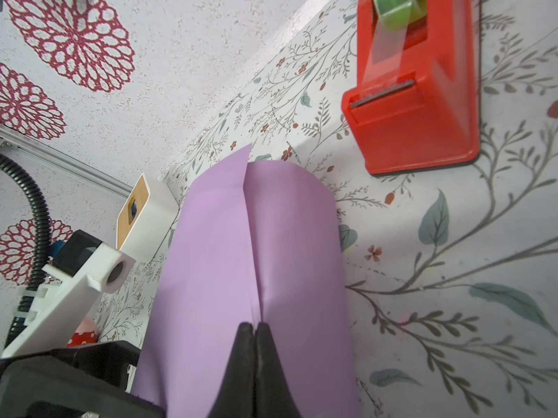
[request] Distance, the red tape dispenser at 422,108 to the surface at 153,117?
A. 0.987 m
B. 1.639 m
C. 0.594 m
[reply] C.
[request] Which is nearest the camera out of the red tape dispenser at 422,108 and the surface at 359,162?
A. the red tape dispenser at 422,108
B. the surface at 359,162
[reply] A.
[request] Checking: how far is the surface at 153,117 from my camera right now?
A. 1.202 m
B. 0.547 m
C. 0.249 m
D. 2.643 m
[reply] B.
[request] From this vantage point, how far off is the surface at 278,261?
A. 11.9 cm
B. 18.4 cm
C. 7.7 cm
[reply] A.
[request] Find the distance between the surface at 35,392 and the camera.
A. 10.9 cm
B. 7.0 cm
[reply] A.
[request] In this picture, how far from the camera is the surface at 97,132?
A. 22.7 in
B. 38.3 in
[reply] A.
